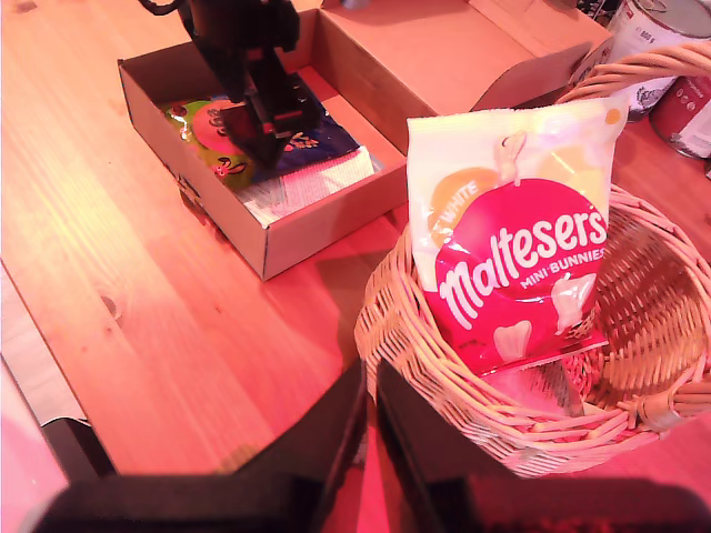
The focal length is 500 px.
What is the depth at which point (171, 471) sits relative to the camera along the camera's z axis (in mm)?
310

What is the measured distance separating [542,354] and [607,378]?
12.4 cm

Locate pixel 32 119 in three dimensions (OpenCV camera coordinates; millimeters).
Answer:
(-281, -128, 429)

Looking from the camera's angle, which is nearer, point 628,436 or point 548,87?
point 628,436

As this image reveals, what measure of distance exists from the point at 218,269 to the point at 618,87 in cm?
29.1

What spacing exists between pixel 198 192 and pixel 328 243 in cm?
11.0

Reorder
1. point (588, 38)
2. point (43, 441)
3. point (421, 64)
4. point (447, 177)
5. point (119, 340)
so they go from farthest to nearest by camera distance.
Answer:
point (588, 38) > point (421, 64) > point (119, 340) > point (43, 441) > point (447, 177)

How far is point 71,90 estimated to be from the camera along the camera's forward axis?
45.7 centimetres

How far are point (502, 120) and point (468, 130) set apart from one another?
0.063ft

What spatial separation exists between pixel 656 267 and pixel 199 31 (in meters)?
0.348

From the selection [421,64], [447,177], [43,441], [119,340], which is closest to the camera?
[447,177]

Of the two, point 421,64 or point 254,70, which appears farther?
point 421,64

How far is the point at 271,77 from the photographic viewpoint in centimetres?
32.6

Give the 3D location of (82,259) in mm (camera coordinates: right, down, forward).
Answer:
(-206, -7, 371)

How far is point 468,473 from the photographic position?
0.078 m

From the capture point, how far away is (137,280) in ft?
1.219

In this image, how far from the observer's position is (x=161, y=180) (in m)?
0.424

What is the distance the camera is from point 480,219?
0.859ft

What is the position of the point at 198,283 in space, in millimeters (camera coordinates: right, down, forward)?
(-124, 11, 380)

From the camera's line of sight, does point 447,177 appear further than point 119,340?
No

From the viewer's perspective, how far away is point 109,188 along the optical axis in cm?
40.9

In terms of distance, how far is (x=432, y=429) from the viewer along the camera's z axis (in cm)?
9.3

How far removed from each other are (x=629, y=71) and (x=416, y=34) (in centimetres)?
31.7
